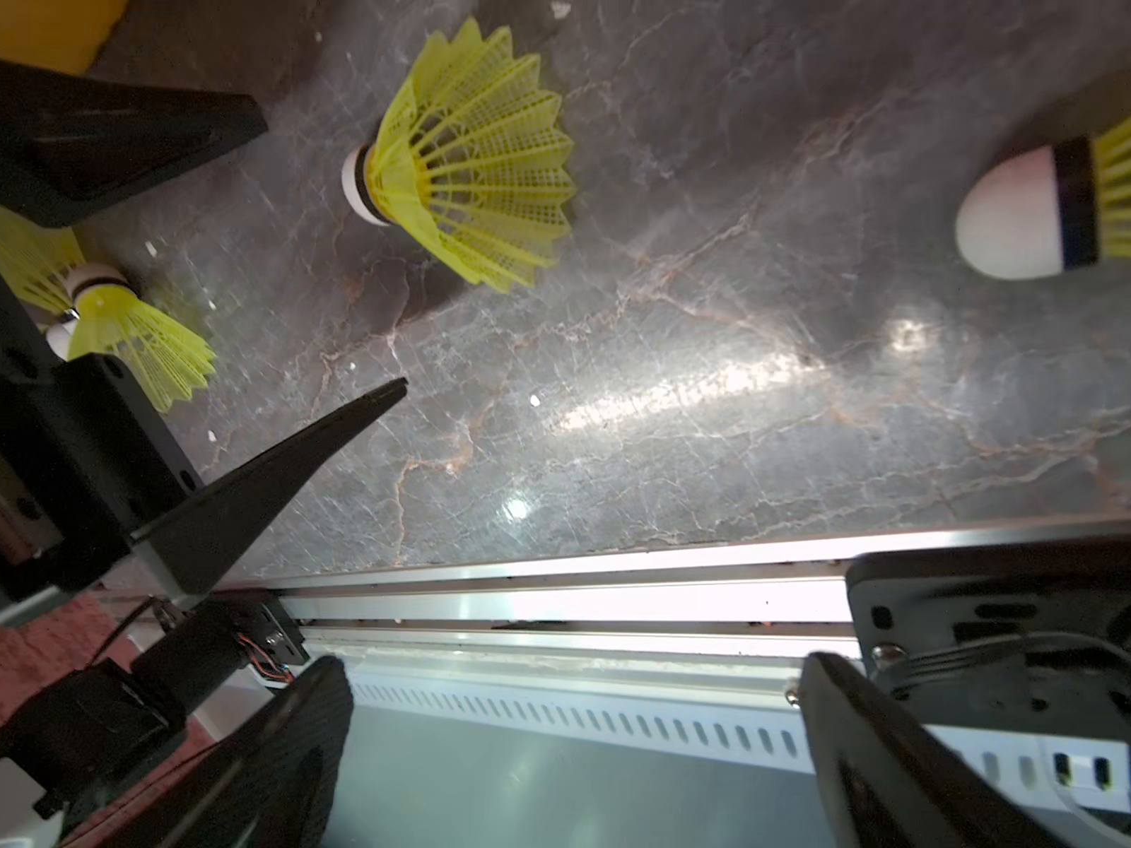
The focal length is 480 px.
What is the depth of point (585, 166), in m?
0.158
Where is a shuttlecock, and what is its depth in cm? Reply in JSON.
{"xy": [461, 174], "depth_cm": 16.9}
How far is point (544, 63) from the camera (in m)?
0.149
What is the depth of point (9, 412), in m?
0.118
